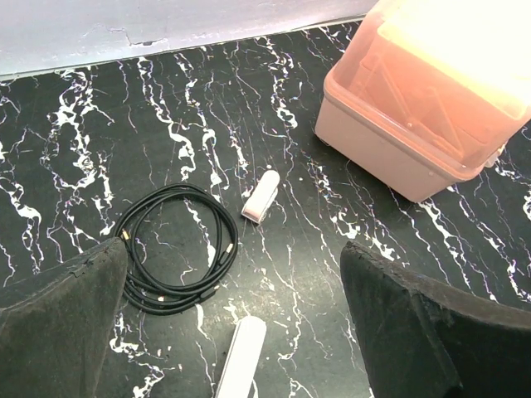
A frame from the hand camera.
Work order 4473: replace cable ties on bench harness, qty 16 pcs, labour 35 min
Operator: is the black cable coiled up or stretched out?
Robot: coiled up in a loop
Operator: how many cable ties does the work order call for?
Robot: The work order calls for 16 pcs.
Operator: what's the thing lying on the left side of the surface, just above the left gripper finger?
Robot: a coiled black cable
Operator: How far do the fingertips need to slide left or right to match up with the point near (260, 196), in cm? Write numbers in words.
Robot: three centimetres to the right
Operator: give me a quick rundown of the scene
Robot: A dark marbled surface with white veins, seen from above between two dark gripper fingers. A coil of black cable lies on the left, with a small whitish block near the middle and a longer white object at the bottom edge. A pink plastic bin sits at the upper right, partly washed out by bright light.
